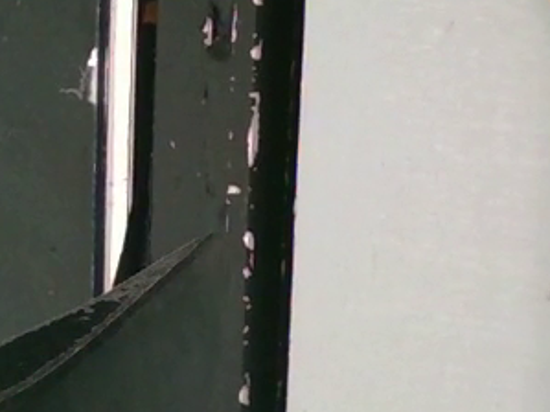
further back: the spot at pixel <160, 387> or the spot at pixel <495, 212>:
the spot at pixel <495, 212>
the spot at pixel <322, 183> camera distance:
262 millimetres
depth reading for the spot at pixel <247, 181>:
272 millimetres
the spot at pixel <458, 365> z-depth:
246 millimetres
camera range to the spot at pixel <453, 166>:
240 millimetres
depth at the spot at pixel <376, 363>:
260 millimetres
